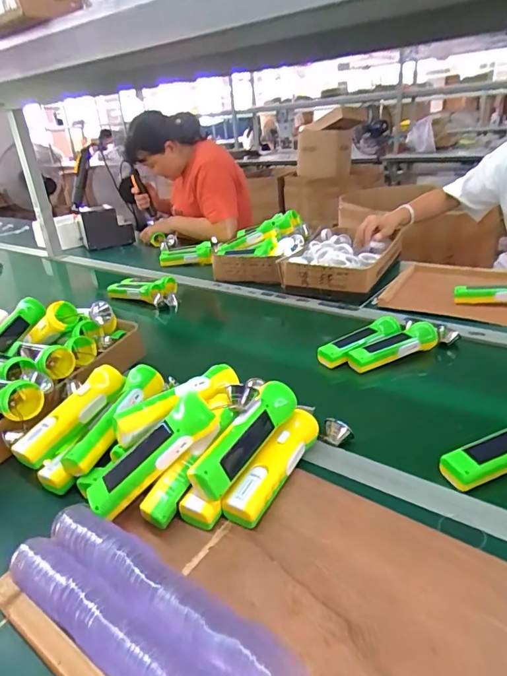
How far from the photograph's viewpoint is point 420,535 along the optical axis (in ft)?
1.469

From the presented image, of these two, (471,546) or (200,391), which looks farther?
(200,391)

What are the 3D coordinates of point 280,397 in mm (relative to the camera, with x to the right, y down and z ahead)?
(34, 73, 549)

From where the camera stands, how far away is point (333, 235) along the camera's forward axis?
1.275 m

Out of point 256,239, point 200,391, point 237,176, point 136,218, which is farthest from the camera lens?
point 136,218

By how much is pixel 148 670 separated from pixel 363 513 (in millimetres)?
251

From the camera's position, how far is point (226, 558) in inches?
17.79

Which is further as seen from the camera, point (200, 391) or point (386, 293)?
point (386, 293)

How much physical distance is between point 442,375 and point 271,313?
0.488 metres

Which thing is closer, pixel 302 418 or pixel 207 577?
pixel 207 577

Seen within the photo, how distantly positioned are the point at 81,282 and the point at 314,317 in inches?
36.45

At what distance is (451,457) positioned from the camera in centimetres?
51.6

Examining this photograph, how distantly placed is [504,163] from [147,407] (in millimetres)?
1243

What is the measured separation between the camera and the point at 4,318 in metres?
0.833

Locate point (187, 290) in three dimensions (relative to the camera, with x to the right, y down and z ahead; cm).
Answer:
(-19.1, -13.9, 128.4)

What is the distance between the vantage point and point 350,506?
1.586 feet

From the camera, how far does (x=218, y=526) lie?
0.480 metres

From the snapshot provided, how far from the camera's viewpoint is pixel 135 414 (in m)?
0.503

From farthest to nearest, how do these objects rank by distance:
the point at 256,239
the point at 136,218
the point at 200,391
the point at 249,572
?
the point at 136,218, the point at 256,239, the point at 200,391, the point at 249,572

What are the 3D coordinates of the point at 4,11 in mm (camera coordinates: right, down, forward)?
(-312, -410, 554)

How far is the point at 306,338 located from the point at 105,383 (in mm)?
628

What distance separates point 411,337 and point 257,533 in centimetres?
46.9

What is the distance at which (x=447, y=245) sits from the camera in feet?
5.401
